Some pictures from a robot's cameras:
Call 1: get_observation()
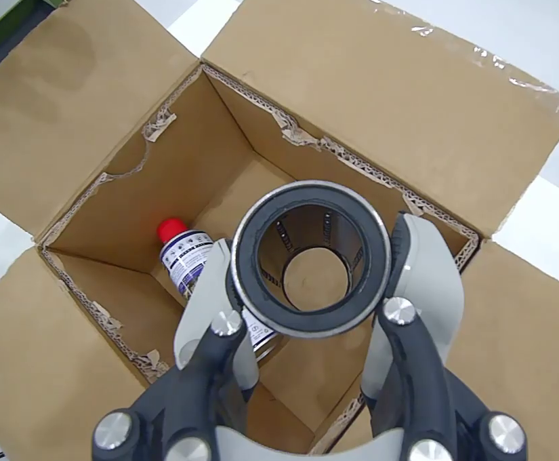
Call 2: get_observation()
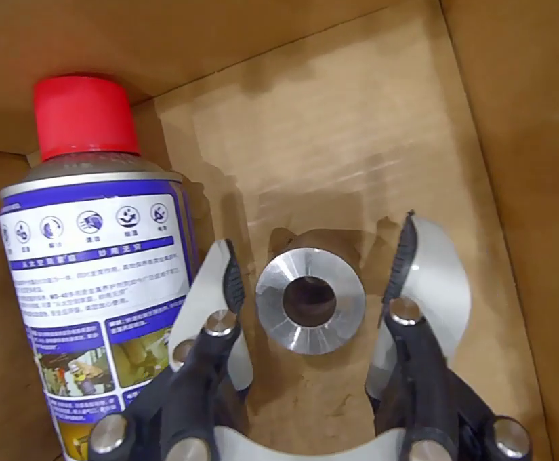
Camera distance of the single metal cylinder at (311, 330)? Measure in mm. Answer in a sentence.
The distance from the camera to the single metal cylinder at (311, 330) comes out to 109 mm.

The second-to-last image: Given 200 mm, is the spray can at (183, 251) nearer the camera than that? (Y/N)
N.

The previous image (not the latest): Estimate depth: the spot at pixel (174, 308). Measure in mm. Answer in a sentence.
Measured from the camera, the spot at pixel (174, 308) is 398 mm away.

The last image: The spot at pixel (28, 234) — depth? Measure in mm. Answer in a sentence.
The photo places the spot at pixel (28, 234) at a depth of 107 mm.

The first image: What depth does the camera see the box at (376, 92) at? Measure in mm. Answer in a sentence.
Seen from the camera, the box at (376, 92) lies at a depth of 253 mm.

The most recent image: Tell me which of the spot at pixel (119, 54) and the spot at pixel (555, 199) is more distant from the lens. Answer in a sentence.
Of the spot at pixel (119, 54) and the spot at pixel (555, 199), the one with the larger depth is the spot at pixel (119, 54).

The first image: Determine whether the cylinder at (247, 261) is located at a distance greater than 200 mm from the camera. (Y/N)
N.

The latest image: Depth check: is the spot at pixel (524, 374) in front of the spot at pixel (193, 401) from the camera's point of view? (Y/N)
N.

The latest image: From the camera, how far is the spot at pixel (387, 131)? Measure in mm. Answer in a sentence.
The z-distance from the camera to the spot at pixel (387, 131) is 142 mm.

